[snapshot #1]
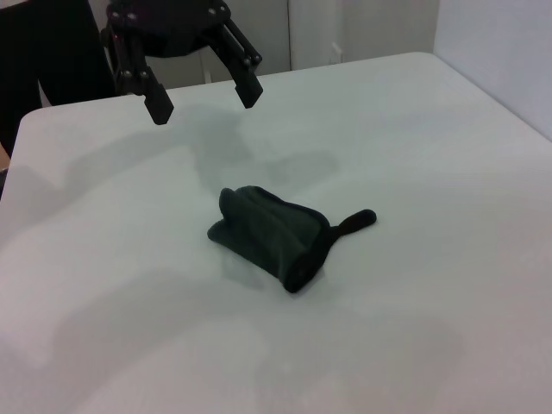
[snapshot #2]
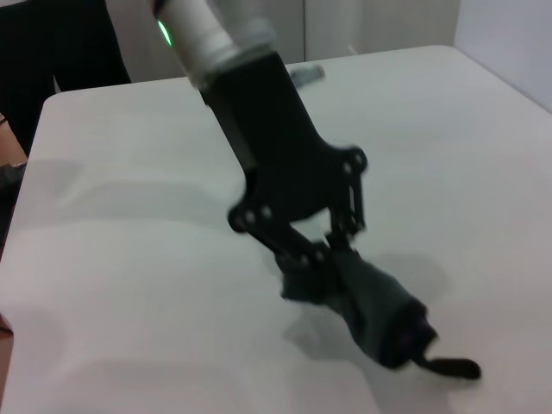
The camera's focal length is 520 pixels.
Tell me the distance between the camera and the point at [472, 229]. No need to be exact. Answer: ~453 mm
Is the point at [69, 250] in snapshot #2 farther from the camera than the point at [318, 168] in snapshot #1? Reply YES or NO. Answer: NO
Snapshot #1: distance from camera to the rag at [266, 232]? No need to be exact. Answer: ~446 mm
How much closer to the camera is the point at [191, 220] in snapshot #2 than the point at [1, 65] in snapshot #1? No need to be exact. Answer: 627 mm
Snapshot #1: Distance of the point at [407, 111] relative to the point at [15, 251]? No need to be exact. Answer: ~459 mm
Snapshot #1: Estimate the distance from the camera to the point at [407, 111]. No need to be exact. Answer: ~647 mm
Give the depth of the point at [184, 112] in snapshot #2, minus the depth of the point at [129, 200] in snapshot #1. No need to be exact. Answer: 113 mm
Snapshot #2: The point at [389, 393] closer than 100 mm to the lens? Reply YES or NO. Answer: NO
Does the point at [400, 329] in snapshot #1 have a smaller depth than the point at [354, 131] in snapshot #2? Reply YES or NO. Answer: YES
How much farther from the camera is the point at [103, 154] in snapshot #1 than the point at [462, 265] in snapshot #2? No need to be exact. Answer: 181 mm
